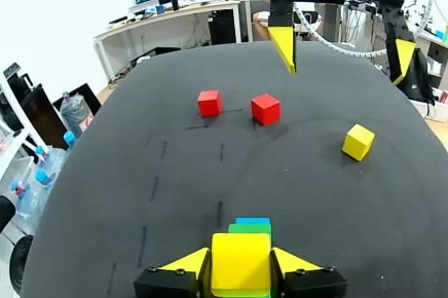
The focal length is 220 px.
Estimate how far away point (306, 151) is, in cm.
27.1
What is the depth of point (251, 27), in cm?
205.7
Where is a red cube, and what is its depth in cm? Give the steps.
Position in the image: (265, 107)
Edge pixels: (252, 109), (280, 109)
Span in pixels = 280 - 252 = 28 px
Actual span ~ 4.0 cm
Depth = focal length * actual span / span in pixels = 220 * 4.0 / 28 = 31.4 cm
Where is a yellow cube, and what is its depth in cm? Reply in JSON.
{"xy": [240, 254], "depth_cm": 10.3}
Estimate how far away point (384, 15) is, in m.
0.123
